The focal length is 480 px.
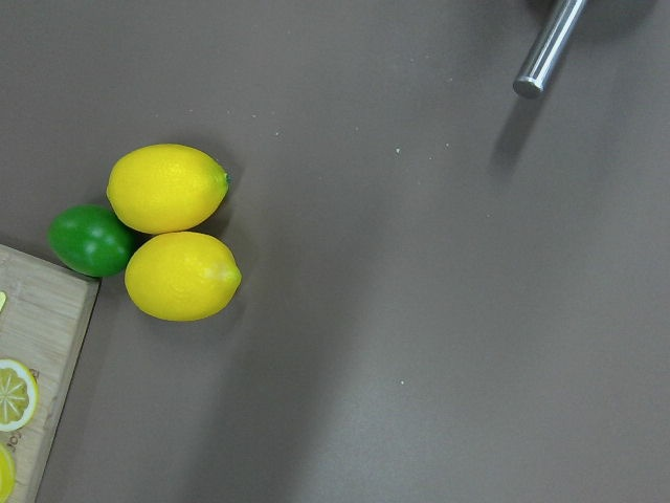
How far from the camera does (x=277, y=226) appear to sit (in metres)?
0.386

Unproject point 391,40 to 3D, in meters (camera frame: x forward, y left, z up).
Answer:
(0.378, -0.043, 0.164)

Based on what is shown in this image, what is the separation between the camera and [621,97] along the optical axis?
0.348 metres

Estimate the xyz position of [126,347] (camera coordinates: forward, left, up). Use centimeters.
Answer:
(40.4, 17.5, -8.1)

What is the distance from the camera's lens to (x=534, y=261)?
0.353 metres

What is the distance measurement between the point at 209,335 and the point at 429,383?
0.177 meters

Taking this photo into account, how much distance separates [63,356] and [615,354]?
0.423m

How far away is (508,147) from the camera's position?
359mm

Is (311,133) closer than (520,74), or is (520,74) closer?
(520,74)

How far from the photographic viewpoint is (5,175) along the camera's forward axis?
430 millimetres

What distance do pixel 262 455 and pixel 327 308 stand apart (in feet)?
0.414

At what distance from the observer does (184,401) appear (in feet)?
1.288

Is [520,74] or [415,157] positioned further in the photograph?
[415,157]

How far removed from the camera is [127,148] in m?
0.411

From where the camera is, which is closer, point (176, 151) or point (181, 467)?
point (176, 151)

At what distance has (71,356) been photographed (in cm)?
39.8

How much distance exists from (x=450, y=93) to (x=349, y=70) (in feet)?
0.267

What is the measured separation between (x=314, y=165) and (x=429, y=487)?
0.259 meters

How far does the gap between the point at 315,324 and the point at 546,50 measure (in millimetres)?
247

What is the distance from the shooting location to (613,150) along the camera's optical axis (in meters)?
0.347

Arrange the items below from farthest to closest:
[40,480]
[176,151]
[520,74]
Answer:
[40,480] > [176,151] > [520,74]

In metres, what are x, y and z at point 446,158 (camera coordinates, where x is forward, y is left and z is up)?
(0.366, -0.083, 0.069)

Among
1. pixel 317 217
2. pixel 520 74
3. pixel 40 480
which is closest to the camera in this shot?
pixel 520 74
